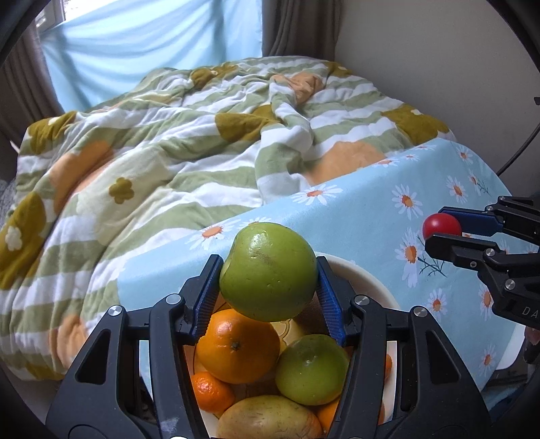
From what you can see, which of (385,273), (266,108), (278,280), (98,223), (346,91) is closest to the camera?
(278,280)

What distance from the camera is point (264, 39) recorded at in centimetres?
98.2

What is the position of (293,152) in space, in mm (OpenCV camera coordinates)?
(52, -113, 426)

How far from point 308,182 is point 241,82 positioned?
0.577 meters

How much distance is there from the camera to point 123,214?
16.19 inches

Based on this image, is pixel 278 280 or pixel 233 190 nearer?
pixel 278 280

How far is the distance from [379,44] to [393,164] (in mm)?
972

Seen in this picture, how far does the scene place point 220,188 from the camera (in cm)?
42.7

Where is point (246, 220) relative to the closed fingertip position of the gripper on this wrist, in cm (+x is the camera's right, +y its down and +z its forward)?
(-2.5, -1.9, 10.3)

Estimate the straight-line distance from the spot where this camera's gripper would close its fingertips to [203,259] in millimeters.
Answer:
90

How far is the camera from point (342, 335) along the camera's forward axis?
0.204 ft

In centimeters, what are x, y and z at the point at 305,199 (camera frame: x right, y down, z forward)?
(4.4, -0.8, 24.2)

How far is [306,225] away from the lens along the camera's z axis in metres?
0.213

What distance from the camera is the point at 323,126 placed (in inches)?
24.13

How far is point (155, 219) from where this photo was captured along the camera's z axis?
1.293ft

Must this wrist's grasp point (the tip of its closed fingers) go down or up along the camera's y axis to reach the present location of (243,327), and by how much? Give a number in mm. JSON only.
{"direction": "down", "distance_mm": 42}

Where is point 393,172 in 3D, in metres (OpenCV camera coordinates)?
(0.181, -0.049, 0.261)

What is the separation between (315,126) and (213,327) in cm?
62.9

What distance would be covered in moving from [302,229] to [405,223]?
13.4cm

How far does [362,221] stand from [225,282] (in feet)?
0.588

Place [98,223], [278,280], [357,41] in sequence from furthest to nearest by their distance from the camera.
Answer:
[357,41]
[98,223]
[278,280]

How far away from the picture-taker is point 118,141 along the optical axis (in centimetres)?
51.0

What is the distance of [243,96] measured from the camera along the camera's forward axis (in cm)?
67.3

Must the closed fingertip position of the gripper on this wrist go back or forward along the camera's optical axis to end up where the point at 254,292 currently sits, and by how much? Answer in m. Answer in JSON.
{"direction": "back", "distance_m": 0.048}

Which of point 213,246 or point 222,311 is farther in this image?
point 213,246
